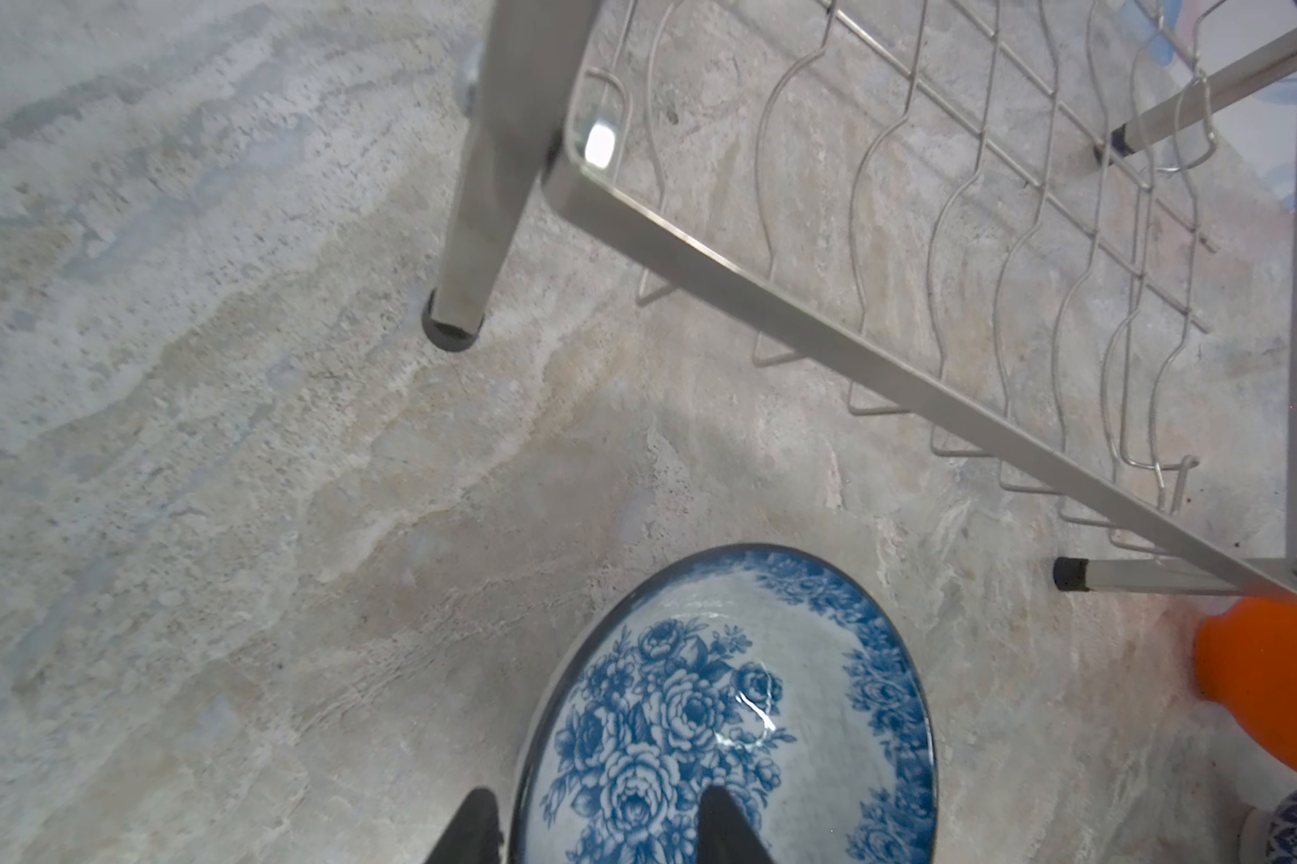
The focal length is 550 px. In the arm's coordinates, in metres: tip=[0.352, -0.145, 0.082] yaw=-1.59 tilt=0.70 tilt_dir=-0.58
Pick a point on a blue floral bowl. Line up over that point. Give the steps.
Blue floral bowl: at (738, 681)
Spot straight below the gripper: (504, 710)
Error right in the picture ≈ 0.062 m
Error up in the picture ≈ 0.007 m
Picture right, in the arm's axes = (cos(yaw), sin(yaw)) = (cos(-1.59), sin(-1.59)) = (-0.019, -1.000)
Picture up, in the arm's axes = (-sin(yaw), cos(yaw)) = (1.000, -0.019)
Move = error right × picture right + error up × picture up = 0.062 × (-0.019, -1.000) + 0.007 × (1.000, -0.019) = (0.006, -0.062) m
New position = tip + move = (0.352, -0.145) + (0.006, -0.062) = (0.358, -0.207) m
Distance to move = √(0.006² + (-0.062)²) = 0.062 m
Lined up before the move (within 0.02 m)? 0.062 ≥ 0.02, so no
